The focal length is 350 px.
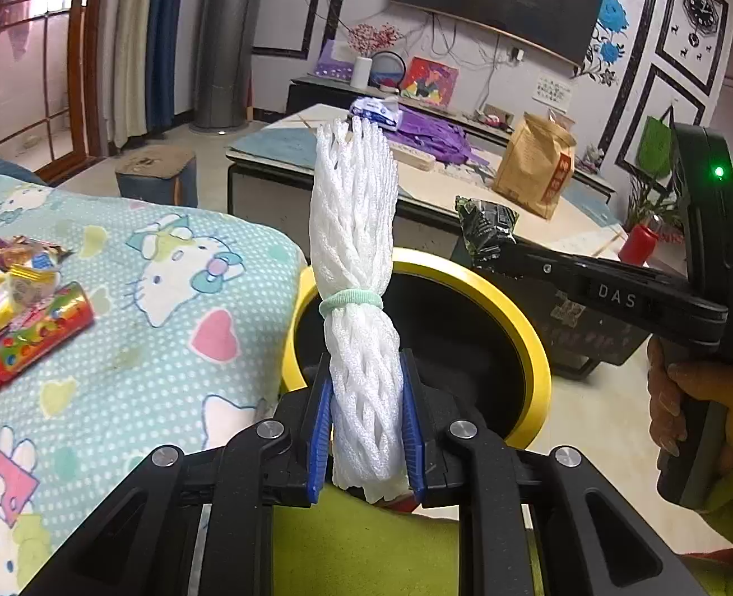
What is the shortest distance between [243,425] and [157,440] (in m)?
0.048

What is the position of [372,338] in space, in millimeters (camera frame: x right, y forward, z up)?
(2, 107, -12)

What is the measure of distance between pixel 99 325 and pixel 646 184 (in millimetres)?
2730

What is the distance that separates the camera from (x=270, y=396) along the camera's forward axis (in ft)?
0.661

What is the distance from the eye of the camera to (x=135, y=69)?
1244 mm

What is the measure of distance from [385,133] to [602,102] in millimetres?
1720

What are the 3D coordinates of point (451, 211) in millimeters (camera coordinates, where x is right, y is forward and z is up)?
(189, 728, 190)

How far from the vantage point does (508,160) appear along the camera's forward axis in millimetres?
808

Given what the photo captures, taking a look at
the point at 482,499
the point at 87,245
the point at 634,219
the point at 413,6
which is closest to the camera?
the point at 482,499

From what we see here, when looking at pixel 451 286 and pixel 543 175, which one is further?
pixel 543 175

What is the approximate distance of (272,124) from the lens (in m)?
0.944

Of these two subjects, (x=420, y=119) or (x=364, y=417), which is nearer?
(x=364, y=417)

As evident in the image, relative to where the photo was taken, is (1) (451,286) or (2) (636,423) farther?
(2) (636,423)

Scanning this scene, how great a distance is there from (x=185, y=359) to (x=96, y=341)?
69 millimetres

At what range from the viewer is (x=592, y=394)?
3.190 ft

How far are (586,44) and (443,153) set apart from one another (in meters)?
1.556

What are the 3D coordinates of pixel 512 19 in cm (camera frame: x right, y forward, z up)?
(86.1, 138.0, 160.4)

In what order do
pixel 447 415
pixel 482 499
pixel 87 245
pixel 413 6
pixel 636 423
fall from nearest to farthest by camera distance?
1. pixel 482 499
2. pixel 447 415
3. pixel 87 245
4. pixel 636 423
5. pixel 413 6

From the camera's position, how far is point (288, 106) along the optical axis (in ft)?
5.709

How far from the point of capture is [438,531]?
232 mm

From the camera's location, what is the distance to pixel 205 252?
24.1 cm

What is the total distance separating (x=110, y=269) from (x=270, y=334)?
145 millimetres

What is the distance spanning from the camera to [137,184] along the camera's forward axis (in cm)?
98.9
